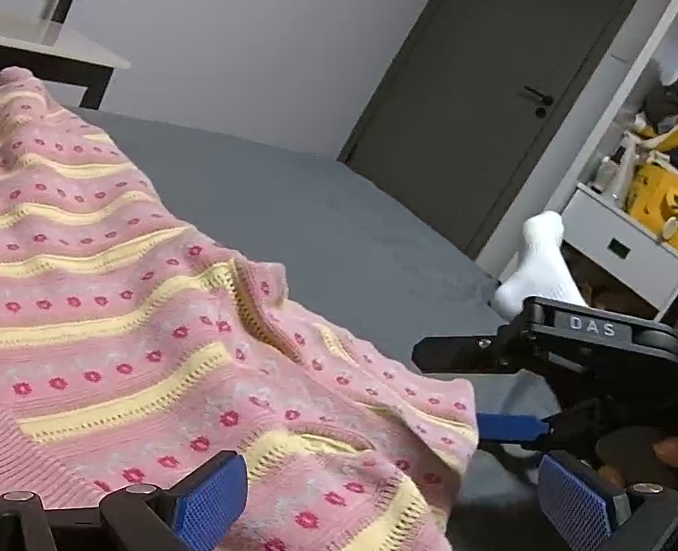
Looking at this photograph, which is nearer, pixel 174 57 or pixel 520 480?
pixel 520 480

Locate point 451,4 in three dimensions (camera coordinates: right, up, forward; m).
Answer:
(0.519, 1.346, 2.511)

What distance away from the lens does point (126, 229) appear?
1.026 feet

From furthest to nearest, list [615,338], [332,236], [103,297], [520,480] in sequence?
[332,236] > [520,480] > [103,297] > [615,338]

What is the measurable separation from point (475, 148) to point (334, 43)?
0.79 m

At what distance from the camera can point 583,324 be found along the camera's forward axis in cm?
23.0

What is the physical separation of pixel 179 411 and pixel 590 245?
6.288ft

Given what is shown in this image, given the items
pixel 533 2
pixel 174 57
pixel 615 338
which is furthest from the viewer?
pixel 533 2

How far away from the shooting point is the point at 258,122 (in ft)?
7.30

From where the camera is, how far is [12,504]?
84 millimetres

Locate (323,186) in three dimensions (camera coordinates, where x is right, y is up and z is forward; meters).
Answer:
(-0.021, 0.116, 0.728)

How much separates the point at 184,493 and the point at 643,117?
7.284ft

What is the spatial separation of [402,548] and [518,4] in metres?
2.68

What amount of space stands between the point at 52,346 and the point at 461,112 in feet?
8.28

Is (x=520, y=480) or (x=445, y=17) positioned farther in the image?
(x=445, y=17)

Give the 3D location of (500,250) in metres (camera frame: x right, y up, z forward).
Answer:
(0.707, 0.118, 2.419)

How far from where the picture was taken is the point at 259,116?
2.21 meters

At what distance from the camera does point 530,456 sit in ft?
1.12

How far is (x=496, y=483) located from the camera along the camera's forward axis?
0.990 ft

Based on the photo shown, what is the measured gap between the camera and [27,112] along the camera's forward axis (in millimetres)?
349

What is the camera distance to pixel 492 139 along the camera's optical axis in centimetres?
244.2

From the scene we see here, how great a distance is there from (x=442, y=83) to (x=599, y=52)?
76.0 cm

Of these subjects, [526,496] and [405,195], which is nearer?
[526,496]
